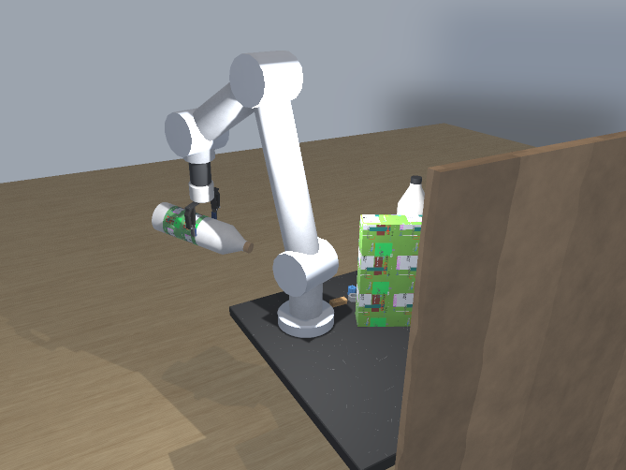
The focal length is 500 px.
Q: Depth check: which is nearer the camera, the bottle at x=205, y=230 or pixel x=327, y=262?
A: Pixel x=327, y=262.
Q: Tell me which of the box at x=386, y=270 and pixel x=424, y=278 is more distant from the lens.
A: The box at x=386, y=270.
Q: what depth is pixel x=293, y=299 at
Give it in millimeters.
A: 1214 mm.
